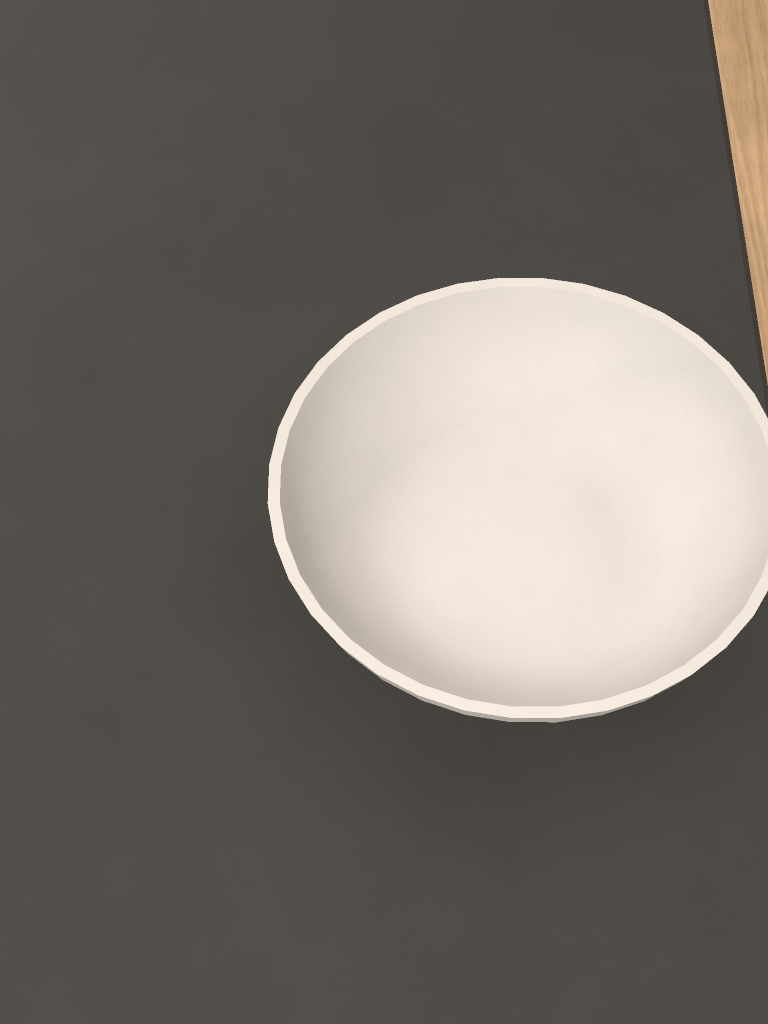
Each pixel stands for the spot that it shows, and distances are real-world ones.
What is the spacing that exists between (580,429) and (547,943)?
0.14 meters

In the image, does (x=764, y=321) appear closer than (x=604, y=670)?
No

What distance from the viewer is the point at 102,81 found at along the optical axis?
65.6 centimetres

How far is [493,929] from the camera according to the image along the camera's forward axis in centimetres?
51.4

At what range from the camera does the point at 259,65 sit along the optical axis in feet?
2.16

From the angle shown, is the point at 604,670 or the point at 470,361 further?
the point at 470,361

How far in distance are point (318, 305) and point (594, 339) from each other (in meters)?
0.08

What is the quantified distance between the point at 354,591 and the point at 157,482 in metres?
0.07

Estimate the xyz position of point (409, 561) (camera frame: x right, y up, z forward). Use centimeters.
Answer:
(0.7, -1.3, 56.2)

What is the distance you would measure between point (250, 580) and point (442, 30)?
202mm

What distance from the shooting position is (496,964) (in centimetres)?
50.9

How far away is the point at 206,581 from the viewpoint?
0.56 meters

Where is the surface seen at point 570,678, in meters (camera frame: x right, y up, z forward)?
(0.047, -0.042, 0.540)

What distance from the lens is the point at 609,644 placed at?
21.58 inches

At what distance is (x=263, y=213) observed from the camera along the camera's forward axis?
62.9 centimetres

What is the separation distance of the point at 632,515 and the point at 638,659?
1.86 inches

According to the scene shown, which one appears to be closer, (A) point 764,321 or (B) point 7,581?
(B) point 7,581

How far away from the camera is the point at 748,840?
1.724ft

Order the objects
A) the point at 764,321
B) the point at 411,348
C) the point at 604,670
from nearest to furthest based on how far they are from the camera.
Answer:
1. the point at 604,670
2. the point at 411,348
3. the point at 764,321

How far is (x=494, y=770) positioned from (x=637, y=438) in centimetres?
10.1

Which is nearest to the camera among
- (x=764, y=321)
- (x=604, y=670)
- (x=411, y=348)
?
(x=604, y=670)

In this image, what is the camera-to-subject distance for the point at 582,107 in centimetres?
64.9

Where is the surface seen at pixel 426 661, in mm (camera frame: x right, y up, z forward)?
(11, -37, 540)
